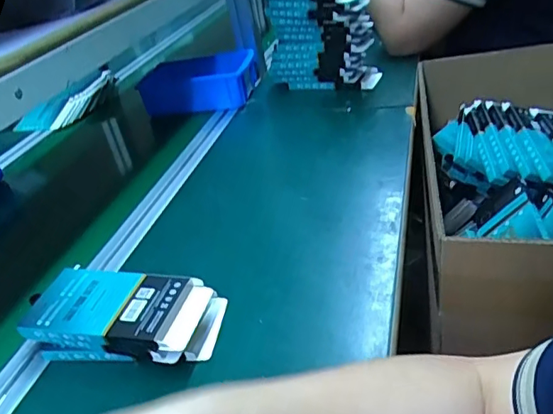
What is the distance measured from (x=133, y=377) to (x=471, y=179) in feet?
1.773

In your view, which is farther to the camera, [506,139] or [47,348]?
[506,139]

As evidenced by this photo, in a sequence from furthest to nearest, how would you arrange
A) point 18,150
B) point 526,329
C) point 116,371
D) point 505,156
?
point 18,150 > point 505,156 > point 526,329 > point 116,371

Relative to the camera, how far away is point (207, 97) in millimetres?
907

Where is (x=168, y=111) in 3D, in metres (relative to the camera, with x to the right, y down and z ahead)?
(-0.196, -0.172, 0.948)

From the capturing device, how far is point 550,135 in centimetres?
69.2

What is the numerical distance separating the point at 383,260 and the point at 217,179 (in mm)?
364

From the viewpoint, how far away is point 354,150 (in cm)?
74.9

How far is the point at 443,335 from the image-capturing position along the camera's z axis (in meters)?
0.537

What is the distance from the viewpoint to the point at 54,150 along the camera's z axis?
1187 millimetres

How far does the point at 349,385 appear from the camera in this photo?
0.305m

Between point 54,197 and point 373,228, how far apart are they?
0.948m

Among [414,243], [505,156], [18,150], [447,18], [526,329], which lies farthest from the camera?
[414,243]

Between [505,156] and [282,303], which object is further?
[505,156]

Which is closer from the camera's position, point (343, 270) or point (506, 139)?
point (343, 270)

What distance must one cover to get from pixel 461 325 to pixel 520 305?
62 mm

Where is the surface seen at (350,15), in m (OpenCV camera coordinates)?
(0.121, -0.314, 0.857)

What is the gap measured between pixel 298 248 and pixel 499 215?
258 mm

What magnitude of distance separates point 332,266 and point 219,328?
5.02 inches

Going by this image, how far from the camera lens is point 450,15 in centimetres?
109.4

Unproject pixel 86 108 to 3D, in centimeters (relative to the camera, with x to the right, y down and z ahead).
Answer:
(-37.0, -19.2, 102.2)

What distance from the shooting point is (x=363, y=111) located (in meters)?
0.836

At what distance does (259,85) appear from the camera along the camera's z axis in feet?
3.229
